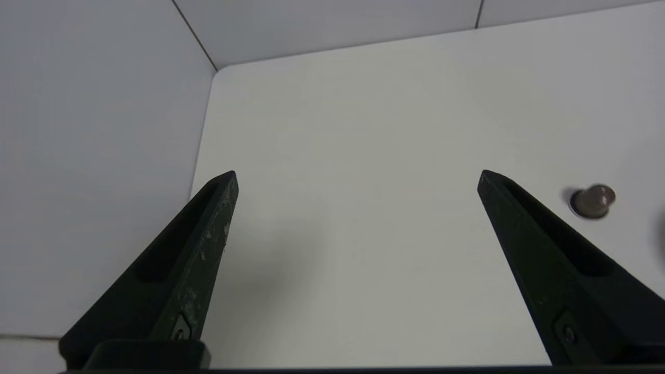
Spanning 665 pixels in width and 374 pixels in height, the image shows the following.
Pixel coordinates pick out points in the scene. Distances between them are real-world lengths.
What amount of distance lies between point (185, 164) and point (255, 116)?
11.7 centimetres

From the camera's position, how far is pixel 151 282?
74 millimetres

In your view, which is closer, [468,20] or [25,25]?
[25,25]

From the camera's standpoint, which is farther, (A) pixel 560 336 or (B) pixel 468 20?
(B) pixel 468 20

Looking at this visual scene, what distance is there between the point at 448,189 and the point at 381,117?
0.131 meters

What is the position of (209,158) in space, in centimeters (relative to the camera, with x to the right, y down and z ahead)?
(-16.5, -3.6, 46.1)

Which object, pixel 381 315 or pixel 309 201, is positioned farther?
pixel 309 201

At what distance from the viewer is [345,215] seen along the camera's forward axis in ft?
1.272

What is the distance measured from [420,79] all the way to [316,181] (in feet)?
0.661

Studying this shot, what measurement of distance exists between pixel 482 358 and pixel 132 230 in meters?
0.361

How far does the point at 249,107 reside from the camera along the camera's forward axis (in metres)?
0.490

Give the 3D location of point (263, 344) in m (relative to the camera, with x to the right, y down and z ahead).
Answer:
(-0.067, 0.164, 0.342)

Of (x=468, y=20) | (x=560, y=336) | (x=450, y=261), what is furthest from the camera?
(x=468, y=20)

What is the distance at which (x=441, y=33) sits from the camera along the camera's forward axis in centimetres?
49.1

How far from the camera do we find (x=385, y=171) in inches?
15.87

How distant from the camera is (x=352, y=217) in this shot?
1.263ft

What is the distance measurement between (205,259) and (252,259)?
307 millimetres

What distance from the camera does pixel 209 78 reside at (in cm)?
52.8

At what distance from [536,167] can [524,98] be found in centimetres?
9.7

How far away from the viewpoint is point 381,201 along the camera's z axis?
1.269 feet

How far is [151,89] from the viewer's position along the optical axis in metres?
0.389

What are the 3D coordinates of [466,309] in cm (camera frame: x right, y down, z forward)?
(13.3, 12.1, 32.2)

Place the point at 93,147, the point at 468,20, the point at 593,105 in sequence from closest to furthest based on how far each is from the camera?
the point at 93,147 < the point at 593,105 < the point at 468,20
